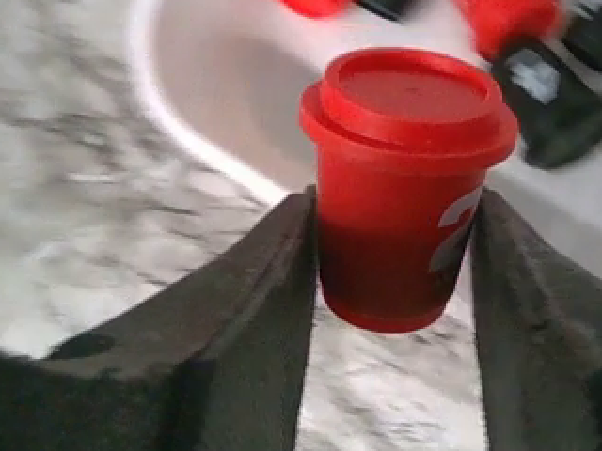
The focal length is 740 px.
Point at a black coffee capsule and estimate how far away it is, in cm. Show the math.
Position in the image: (565, 119)
Endpoints: (533, 39), (578, 159)
Apparent size = √((578 - 533)² + (159 - 39)²) = 128 px
Actual size ≈ 4.4 cm
Depth = focal length · actual size / apparent size = 740 · 4.4 / 128 = 25.4 cm
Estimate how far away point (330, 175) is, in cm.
12.2
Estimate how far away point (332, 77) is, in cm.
12.3
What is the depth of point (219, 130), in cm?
25.8
